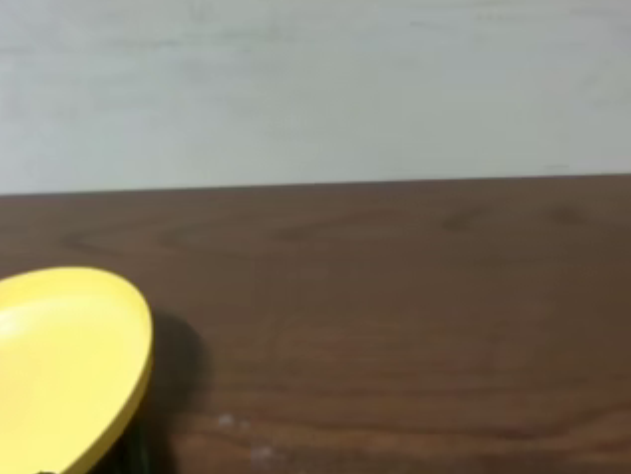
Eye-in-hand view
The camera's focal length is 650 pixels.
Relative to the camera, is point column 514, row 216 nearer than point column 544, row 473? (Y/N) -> N
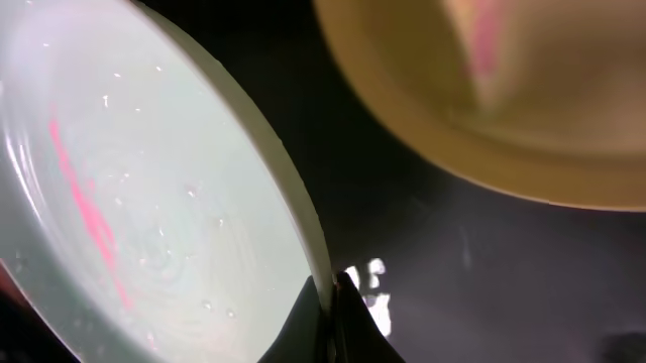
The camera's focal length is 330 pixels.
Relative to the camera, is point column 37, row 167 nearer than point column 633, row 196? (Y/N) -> N
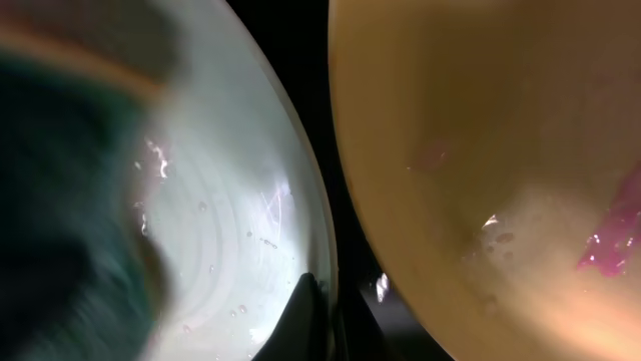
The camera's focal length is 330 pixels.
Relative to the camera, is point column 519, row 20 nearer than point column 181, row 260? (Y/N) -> Y
